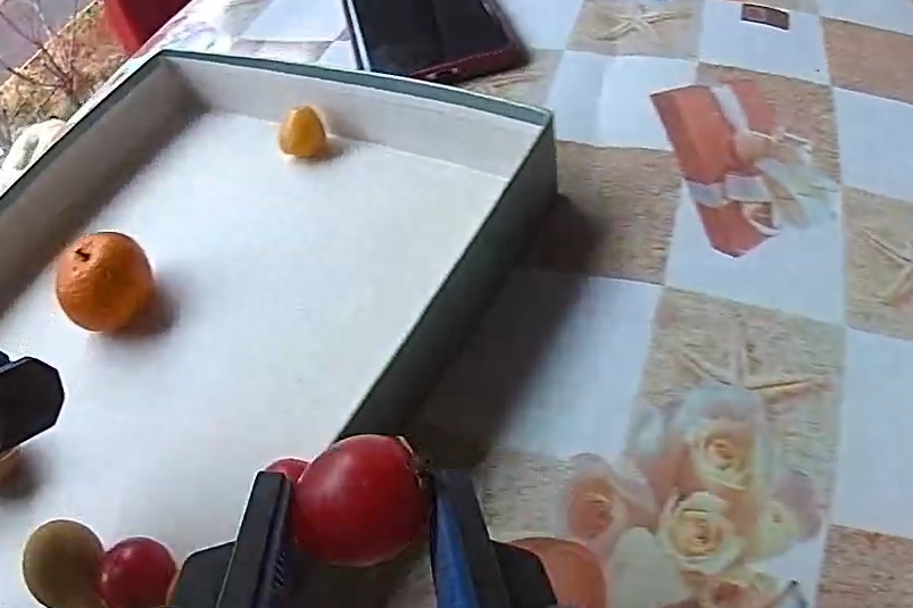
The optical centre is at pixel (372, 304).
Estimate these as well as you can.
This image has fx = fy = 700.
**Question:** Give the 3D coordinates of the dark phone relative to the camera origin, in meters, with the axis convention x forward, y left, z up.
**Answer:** (0.332, -0.033, 0.154)

